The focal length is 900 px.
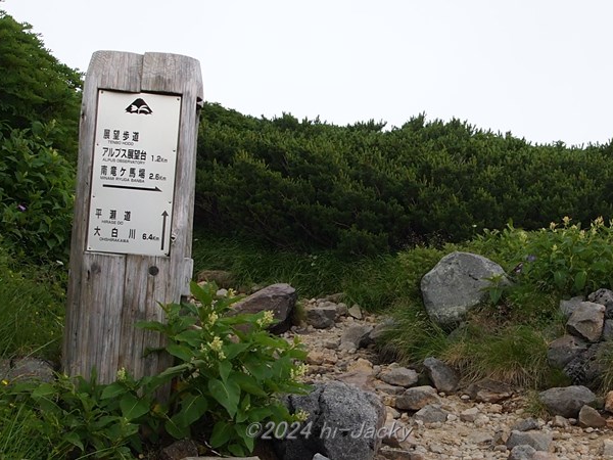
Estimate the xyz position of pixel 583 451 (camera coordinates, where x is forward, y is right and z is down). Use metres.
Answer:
(5.98, 1.85, 1.47)

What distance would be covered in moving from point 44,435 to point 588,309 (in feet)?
14.1

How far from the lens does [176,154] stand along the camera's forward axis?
205 inches

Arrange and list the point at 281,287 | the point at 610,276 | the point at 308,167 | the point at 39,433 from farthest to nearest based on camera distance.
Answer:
the point at 308,167, the point at 281,287, the point at 610,276, the point at 39,433

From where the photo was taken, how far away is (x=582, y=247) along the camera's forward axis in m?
7.50

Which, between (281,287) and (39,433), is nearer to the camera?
(39,433)

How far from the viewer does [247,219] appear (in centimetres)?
1096

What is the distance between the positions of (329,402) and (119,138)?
193 cm

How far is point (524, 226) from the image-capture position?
10.5m

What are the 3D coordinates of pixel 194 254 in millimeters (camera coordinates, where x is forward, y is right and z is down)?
(11292, -1392, 299)

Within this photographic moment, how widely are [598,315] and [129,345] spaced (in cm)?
375

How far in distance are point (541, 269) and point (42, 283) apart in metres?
4.02

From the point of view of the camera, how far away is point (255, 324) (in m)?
4.87

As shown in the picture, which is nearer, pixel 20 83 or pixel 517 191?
pixel 20 83

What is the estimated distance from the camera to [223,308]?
15.9 feet

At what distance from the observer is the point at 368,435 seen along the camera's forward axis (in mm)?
5173

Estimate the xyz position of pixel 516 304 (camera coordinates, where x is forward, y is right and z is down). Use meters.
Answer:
(7.52, 1.75, 0.62)

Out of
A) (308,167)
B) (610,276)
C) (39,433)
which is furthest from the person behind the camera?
(308,167)

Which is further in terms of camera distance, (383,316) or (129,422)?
(383,316)

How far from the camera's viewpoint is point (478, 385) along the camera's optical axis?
7.03m

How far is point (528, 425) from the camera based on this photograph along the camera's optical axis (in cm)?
626

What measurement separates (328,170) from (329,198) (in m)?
0.43

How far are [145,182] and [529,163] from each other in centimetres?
708
